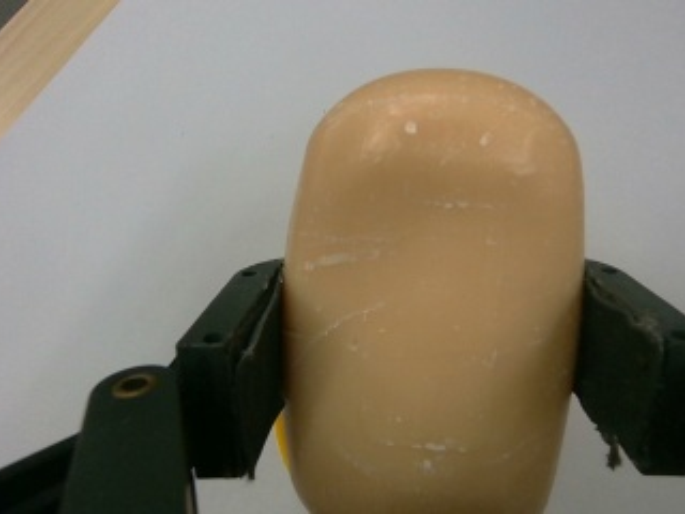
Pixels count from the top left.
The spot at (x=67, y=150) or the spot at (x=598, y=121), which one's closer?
The spot at (x=598, y=121) sits closer.
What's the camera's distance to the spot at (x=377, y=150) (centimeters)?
7.6 cm from the camera.
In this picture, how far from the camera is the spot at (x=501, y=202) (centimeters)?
Somewhere near 7.4 cm.
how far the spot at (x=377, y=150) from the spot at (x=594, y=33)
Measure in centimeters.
About 20.7 cm apart.
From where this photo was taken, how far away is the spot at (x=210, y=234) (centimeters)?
Roughly 22.2 cm.
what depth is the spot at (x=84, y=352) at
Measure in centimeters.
The spot at (x=84, y=352) sits about 21.5 cm away.
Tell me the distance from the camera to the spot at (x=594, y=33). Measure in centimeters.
Looks like 21.8 cm.
